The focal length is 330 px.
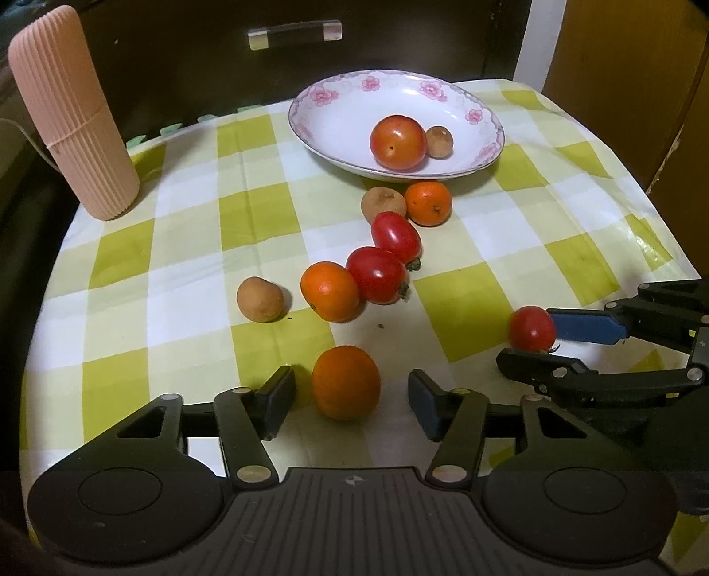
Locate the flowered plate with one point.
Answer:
(311, 132)

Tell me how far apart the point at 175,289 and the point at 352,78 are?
0.27 meters

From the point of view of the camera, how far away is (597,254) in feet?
0.72

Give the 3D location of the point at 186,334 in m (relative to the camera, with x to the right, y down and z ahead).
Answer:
(-0.100, 0.020, 0.181)

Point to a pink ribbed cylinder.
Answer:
(72, 115)

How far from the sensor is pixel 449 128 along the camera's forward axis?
11.01 inches

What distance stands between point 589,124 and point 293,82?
78.5 centimetres

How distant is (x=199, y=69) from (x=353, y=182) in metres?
0.22

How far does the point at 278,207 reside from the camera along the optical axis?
0.769ft

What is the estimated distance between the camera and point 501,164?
26.7 centimetres

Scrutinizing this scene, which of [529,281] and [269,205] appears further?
[269,205]

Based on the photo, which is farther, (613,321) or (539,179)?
(539,179)

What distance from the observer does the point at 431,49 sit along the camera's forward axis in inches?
11.50

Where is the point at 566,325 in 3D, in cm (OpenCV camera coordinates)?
(12.4, 1.4, 16.4)

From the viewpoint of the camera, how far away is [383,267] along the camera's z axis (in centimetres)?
18.2

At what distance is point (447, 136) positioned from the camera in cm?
24.0

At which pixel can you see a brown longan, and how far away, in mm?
[439, 141], 240 mm

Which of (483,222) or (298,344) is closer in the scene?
(298,344)

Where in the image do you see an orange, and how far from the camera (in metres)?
(345, 384), 0.141 metres

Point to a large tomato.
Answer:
(397, 143)

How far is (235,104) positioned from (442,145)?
23.2 centimetres

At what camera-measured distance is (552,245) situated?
224 mm
